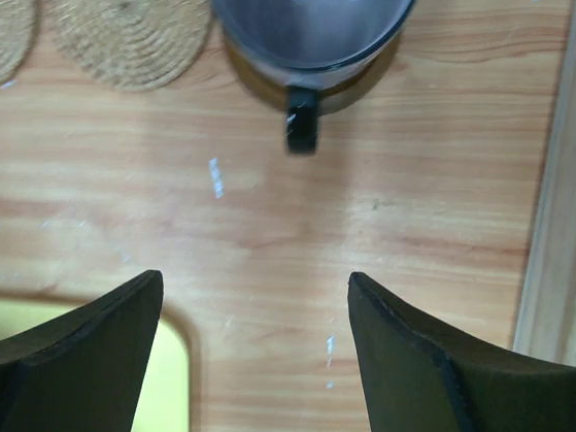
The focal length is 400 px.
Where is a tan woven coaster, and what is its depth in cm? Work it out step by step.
Location: (135, 36)
Endpoints: (56, 37), (205, 37)
Span in pixels = 205 - 56 = 149 px
Real span: about 9.9 cm
Depth = focal length * real span / span in pixels = 400 * 9.9 / 149 = 26.6 cm
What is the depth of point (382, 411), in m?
0.11
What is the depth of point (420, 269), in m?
0.27
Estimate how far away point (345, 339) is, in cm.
28.6
